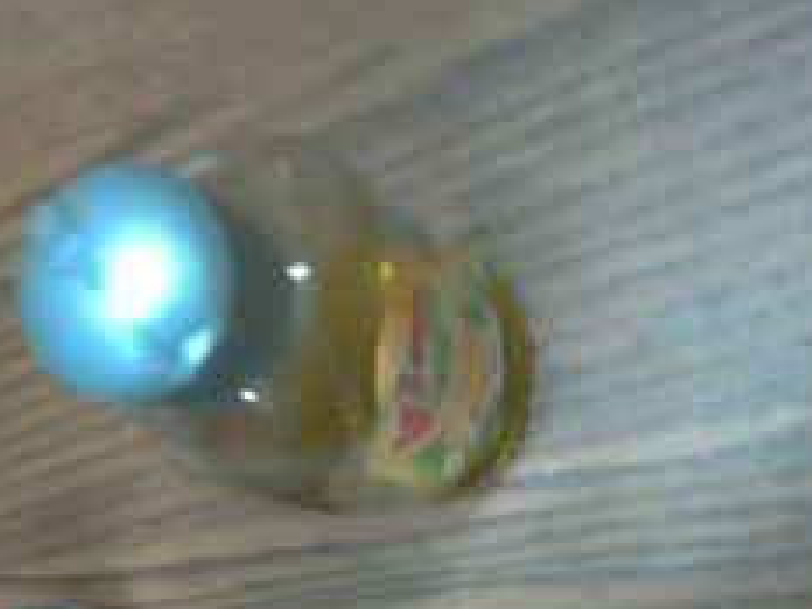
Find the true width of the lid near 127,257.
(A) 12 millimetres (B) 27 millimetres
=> (B) 27 millimetres
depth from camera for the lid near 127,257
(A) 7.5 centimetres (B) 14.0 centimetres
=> (B) 14.0 centimetres
